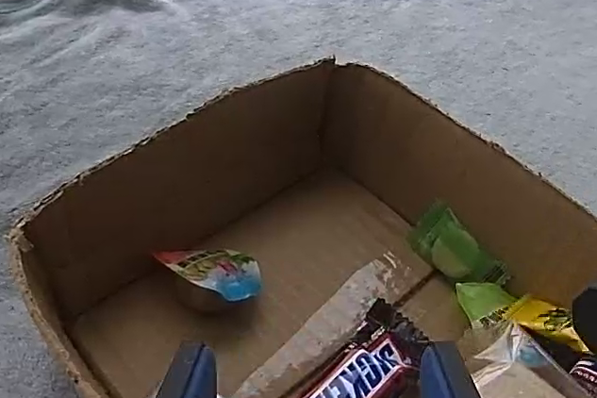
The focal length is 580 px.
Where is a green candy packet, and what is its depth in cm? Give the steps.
Location: (436, 238)
Endpoints: (421, 217), (482, 282)
Span in the image = √((482 − 421)² + (282 − 217)²) = 89 px
Real span ≈ 4.0 cm
Depth = focal length × real span ÷ span in the image = 580 × 4.0 ÷ 89 = 26.1 cm
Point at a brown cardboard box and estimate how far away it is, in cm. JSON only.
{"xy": [310, 170], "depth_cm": 28.4}
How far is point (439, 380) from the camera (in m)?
0.103
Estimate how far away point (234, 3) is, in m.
0.403
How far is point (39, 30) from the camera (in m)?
0.358
